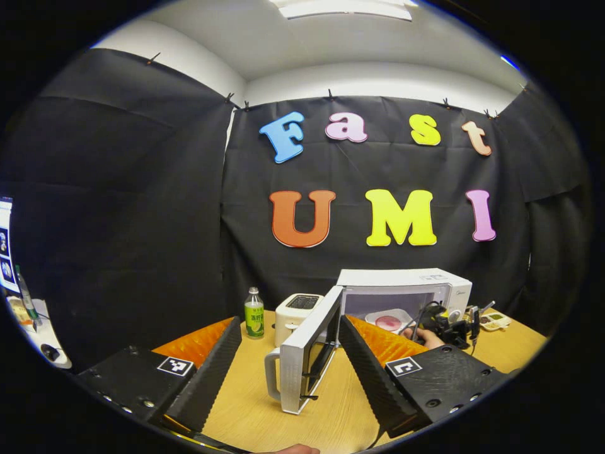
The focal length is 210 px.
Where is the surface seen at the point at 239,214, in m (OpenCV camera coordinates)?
(-0.322, -0.076, 1.000)

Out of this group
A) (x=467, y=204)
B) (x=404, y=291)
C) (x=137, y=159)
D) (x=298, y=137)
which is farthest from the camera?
(x=298, y=137)

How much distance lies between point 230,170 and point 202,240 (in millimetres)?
471

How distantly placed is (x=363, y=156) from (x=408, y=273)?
0.675m

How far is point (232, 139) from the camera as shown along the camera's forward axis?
3.532 feet

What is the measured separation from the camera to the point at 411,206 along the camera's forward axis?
861 millimetres

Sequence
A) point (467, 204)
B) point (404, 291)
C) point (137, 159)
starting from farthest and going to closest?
1. point (467, 204)
2. point (137, 159)
3. point (404, 291)

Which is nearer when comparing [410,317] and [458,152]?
[410,317]

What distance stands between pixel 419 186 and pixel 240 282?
1.065m

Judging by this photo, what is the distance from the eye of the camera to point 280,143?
1.031m

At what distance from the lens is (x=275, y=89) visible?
1.252 meters

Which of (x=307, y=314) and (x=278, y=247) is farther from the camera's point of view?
(x=278, y=247)

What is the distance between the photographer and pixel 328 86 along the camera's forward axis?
107.1cm

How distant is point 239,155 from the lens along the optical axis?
1054 mm

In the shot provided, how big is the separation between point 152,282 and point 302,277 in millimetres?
674

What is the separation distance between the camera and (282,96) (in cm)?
121.3

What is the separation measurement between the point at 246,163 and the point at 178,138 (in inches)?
16.52

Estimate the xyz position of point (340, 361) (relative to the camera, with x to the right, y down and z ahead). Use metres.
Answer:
(0.107, 0.410, 0.423)

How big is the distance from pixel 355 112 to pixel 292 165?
537 mm

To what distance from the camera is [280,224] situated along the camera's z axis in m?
0.964

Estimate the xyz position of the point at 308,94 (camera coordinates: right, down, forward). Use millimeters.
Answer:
(53, -1055, 1126)

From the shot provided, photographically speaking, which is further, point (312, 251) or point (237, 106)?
point (237, 106)

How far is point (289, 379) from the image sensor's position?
0.185 metres
